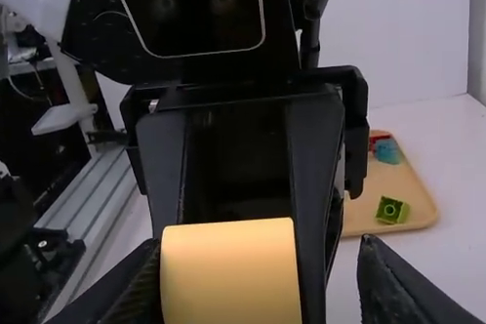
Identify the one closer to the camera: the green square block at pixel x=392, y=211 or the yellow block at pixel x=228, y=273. yellow block
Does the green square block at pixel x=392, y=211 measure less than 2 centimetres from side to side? nope
